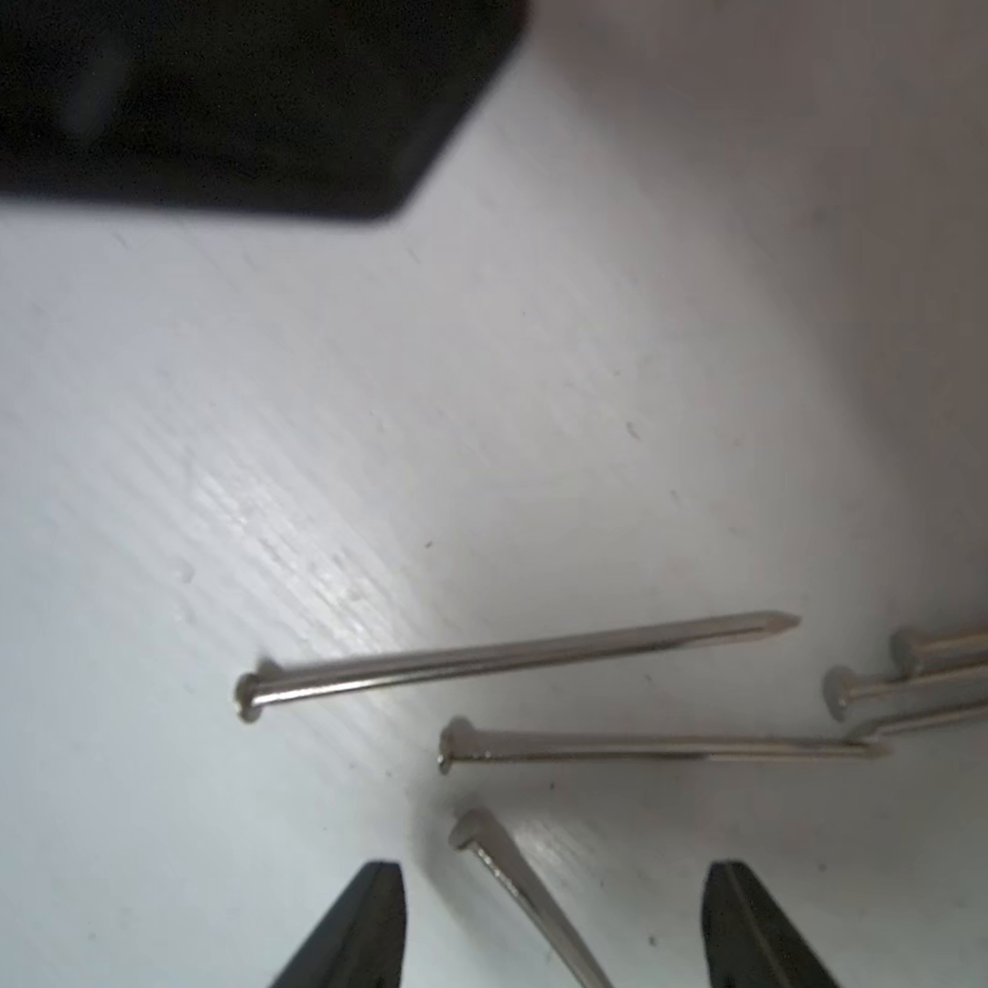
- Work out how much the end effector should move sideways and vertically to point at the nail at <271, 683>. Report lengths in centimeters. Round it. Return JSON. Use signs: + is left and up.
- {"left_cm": 5, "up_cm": 3}
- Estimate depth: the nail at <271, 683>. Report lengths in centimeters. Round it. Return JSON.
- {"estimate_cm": 10}
